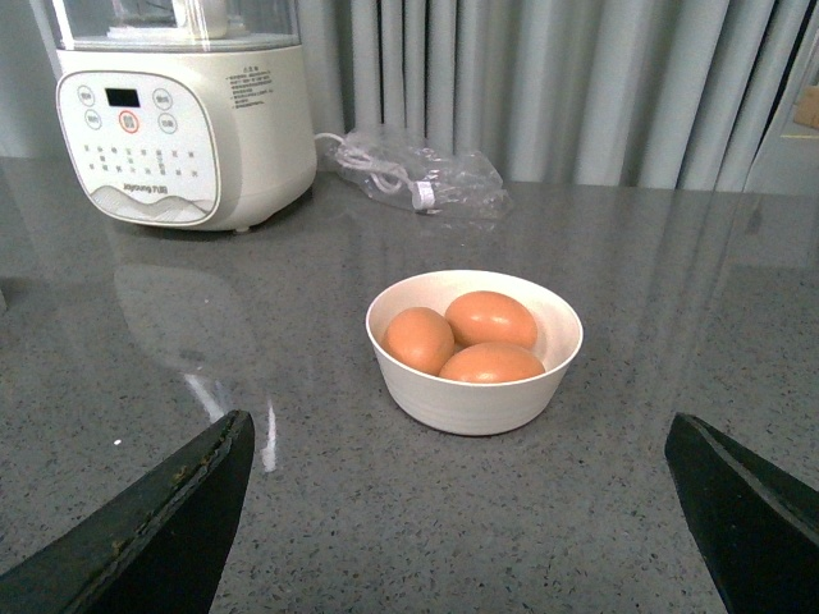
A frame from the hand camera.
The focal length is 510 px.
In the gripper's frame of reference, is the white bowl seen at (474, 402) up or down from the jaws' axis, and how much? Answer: down: 9.0 centimetres
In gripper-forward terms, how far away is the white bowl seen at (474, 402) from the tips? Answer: 11.6 centimetres
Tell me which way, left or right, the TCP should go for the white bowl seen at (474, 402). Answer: right
